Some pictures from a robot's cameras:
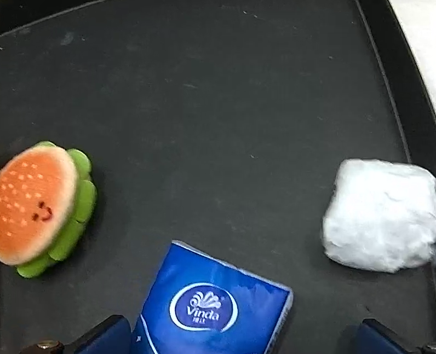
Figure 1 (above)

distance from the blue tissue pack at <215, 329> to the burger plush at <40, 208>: 0.091 m.
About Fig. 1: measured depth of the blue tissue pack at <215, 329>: 0.135 m.
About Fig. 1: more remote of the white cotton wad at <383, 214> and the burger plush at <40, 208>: The burger plush.
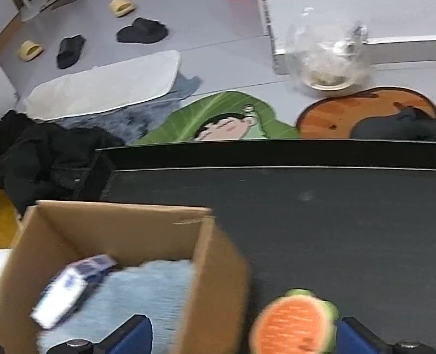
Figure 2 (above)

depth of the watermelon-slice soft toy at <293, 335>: 0.252 m.
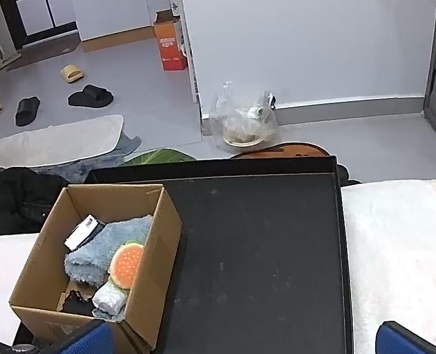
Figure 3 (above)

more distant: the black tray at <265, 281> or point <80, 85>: Point <80, 85>.
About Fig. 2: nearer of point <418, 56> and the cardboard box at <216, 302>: The cardboard box at <216, 302>.
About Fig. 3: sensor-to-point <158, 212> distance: 0.486 m.
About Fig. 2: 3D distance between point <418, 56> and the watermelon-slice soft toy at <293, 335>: 1.168 m.
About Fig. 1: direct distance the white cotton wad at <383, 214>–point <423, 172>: 0.026 m.
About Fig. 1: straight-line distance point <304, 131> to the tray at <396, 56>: 0.061 m.
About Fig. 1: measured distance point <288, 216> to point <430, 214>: 0.062 m.
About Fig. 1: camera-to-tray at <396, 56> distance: 0.182 m.
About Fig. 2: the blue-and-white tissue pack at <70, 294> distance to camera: 0.259 m.
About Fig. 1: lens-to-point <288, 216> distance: 0.175 m.
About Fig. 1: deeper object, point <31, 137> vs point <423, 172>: Point <31, 137>.
